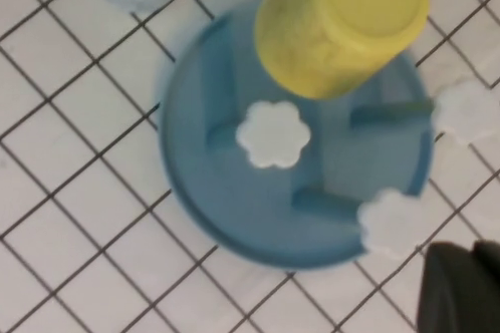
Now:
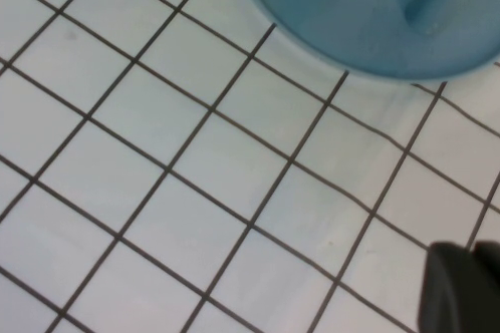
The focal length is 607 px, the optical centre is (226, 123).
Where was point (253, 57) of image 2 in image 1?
[150, 211]
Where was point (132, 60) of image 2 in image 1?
[48, 195]
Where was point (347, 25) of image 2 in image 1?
[239, 198]
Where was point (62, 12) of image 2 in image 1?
[0, 141]
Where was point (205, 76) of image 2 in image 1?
[105, 220]
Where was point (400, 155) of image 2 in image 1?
[240, 319]
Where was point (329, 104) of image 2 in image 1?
[199, 265]
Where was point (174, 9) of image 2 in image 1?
[96, 154]
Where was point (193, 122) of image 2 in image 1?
[84, 258]
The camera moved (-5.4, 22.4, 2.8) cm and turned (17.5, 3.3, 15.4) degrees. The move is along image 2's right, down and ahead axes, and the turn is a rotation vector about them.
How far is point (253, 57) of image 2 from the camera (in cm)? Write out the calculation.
Same point in image 1: (150, 211)
Lens distortion: small
With the camera's turn undone = (150, 211) rotated by (-17.5, -3.3, -15.4) degrees = (161, 440)
Shift in y = 440 - 57 = 383 px
Pixels from centre = 440 - 123 = 317 px
Depth = (focal length * move down - pixels from centre * move ahead) / shift = (607 * 22.4 - 317 * 2.8) / 383 = (13596.8 - 887.6) / 383 = 12709.2 / 383 = 33.2 cm
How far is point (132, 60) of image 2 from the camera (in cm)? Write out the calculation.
Same point in image 1: (48, 195)
Lens distortion: small
With the camera's turn undone = (48, 195) rotated by (-17.5, -3.3, -15.4) degrees = (45, 456)
Shift in y = 456 - 60 = 396 px
Pixels from centre = 456 - 123 = 333 px
Depth = (focal length * move down - pixels from centre * move ahead) / shift = (607 * 22.4 - 333 * 2.8) / 396 = (13596.8 - 932.4) / 396 = 12664.4 / 396 = 32.0 cm
